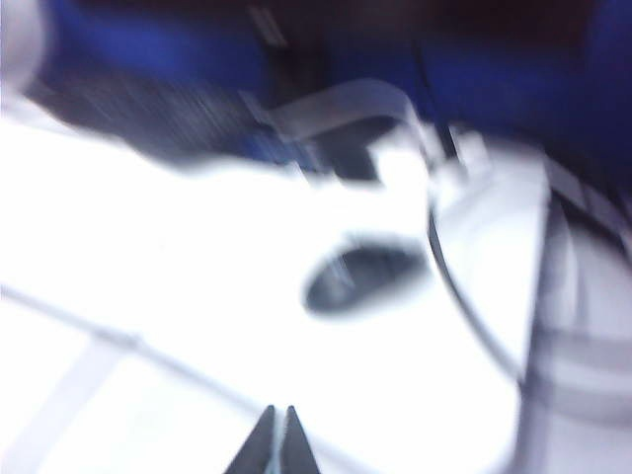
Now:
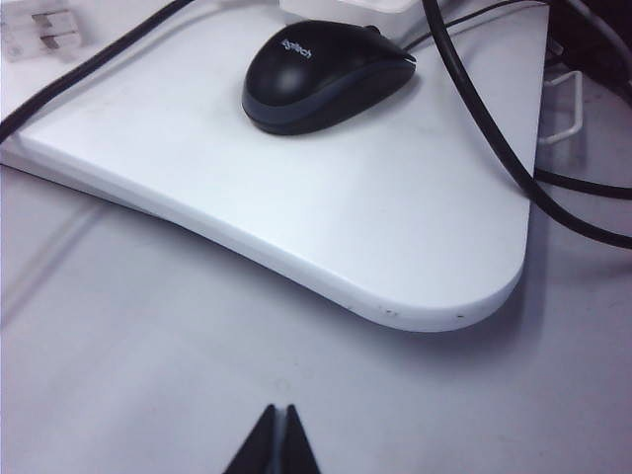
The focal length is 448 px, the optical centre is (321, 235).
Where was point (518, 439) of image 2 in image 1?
out of view
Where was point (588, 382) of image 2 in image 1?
out of view
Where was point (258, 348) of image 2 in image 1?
out of view
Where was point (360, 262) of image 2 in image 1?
[384, 439]
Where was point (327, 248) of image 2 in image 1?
[358, 426]
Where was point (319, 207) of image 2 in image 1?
[352, 388]
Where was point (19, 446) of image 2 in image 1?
out of view
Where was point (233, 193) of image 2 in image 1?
[288, 375]
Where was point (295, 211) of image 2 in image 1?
[334, 392]
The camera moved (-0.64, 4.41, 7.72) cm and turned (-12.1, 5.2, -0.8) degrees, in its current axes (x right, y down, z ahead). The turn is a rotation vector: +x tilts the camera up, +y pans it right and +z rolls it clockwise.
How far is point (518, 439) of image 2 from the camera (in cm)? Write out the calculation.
Same point in image 1: out of view, so can't triangulate
Depth by eye ≈ 18.8 cm
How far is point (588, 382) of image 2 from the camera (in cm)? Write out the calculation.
Same point in image 1: out of view, so can't triangulate
Depth by eye ≈ 20.8 cm
